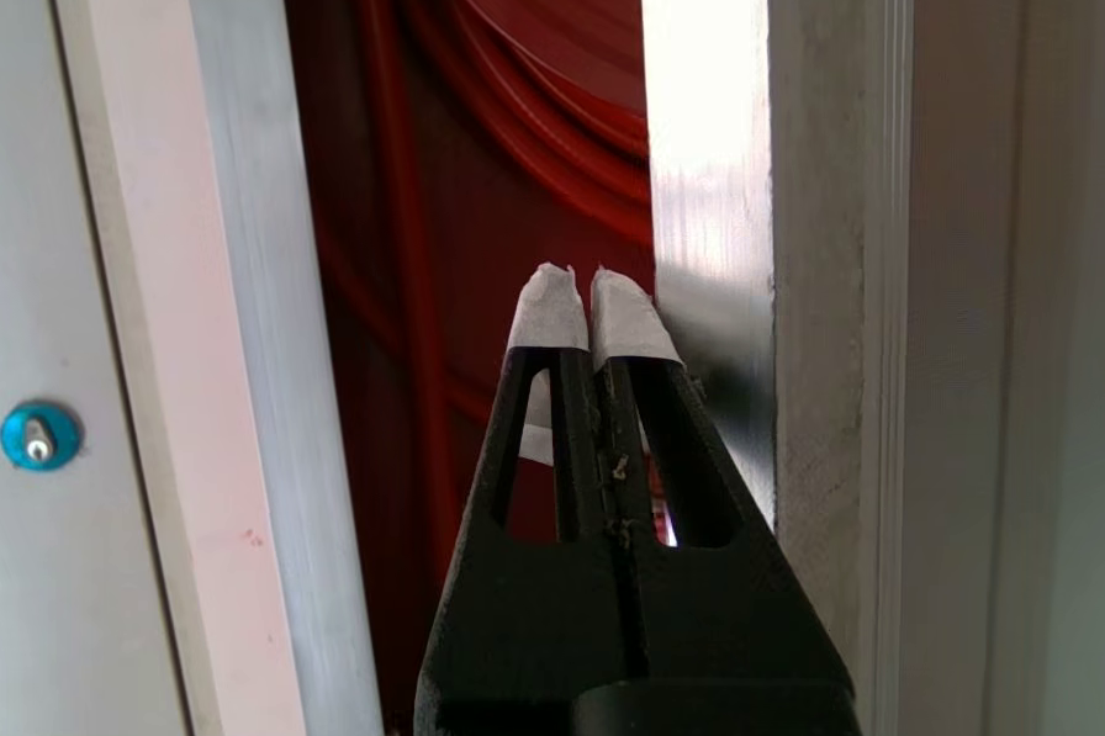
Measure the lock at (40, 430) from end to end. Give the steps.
Actual size ≈ 4.8 cm
Edge pixels: (40, 401), (40, 471)
Apparent size = 471 − 401 = 70 px
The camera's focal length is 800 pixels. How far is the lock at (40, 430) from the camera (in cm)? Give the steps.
Distance from the camera = focal length × actual size / apparent size = 800 × 4.8 / 70 = 54.9 cm
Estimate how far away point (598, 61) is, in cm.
42.1
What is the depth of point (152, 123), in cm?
50.2
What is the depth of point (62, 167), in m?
0.53
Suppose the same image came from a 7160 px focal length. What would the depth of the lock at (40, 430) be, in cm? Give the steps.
Distance from the camera = focal length × actual size / apparent size = 7160 × 4.8 / 70 = 491.0 cm
